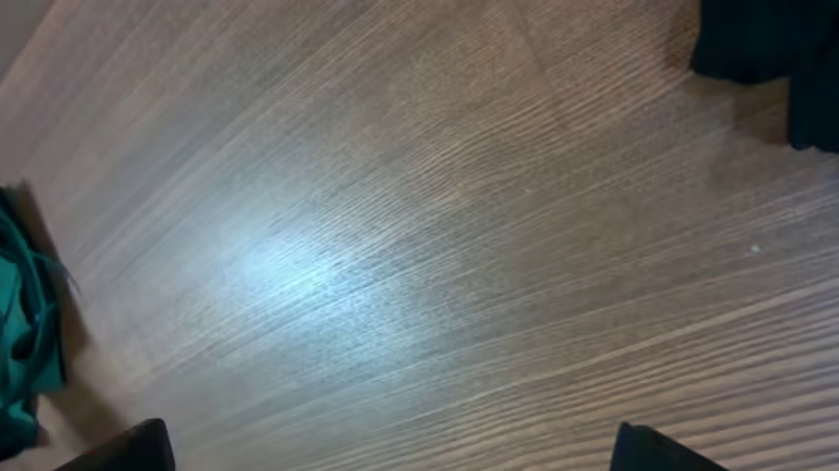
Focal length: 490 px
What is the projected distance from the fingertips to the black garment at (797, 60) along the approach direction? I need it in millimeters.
152 mm

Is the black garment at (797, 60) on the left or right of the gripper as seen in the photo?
right

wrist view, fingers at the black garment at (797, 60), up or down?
up

